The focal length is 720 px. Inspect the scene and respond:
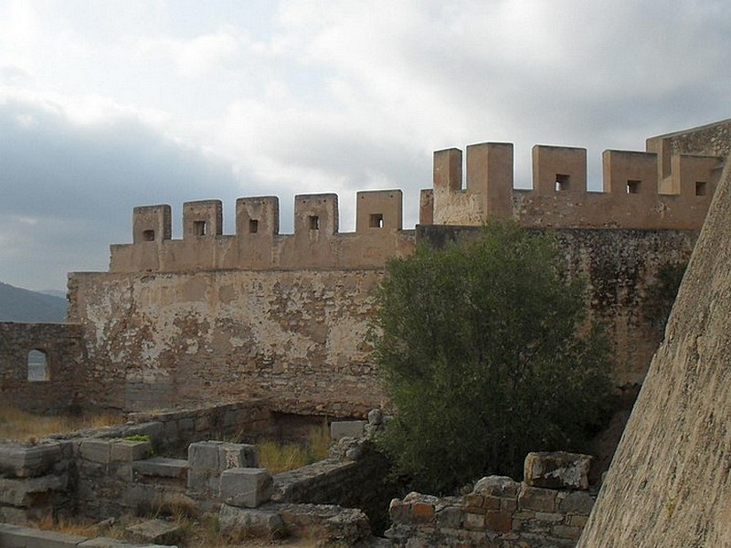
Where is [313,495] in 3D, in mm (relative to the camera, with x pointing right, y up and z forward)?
(-669, -2871, 9391)

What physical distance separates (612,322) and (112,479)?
8539mm

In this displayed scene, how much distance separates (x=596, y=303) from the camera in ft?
42.0

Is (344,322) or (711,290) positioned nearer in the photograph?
(711,290)

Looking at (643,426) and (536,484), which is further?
(536,484)

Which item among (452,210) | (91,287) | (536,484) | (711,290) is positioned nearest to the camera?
(711,290)

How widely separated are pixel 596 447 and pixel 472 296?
3157 mm

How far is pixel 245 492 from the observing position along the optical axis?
8312 millimetres

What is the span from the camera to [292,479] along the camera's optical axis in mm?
9156

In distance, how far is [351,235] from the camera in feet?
49.8

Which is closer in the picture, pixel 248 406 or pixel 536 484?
pixel 536 484

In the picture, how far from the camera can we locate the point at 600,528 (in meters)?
3.16

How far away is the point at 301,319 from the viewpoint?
49.2ft

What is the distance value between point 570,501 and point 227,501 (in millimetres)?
3858

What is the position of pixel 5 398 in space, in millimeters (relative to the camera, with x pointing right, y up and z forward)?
(-8216, -2850, 16562)

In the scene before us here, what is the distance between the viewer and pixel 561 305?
9.82m

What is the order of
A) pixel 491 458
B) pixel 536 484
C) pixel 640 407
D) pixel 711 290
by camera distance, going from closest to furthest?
pixel 711 290 < pixel 640 407 < pixel 536 484 < pixel 491 458

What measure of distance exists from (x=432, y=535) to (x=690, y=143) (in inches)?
479

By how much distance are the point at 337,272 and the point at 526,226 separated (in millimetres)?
3829

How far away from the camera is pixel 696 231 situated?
44.4 feet

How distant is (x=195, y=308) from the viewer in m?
16.3

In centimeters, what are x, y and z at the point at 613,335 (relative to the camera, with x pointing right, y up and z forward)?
(435, -108, 1270)

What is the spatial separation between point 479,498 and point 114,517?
4849 millimetres
